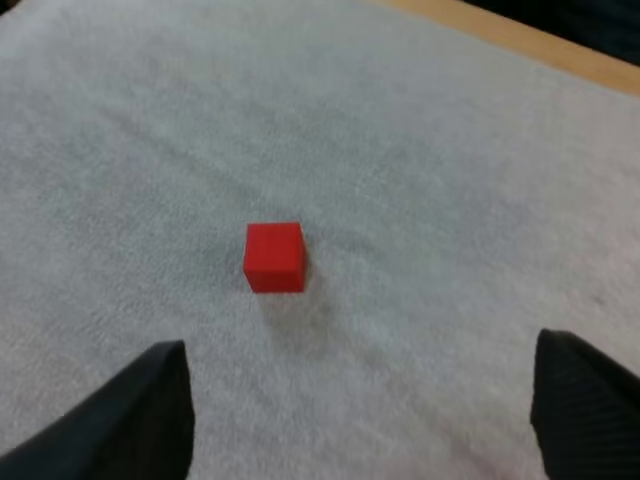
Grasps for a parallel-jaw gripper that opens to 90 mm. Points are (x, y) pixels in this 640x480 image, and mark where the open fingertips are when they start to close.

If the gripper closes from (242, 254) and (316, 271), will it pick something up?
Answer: Yes

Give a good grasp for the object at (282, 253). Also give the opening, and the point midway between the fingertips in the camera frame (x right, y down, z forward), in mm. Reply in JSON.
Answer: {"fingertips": [[238, 267], [318, 265]], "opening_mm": 61, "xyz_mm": [-37, 13, 463]}

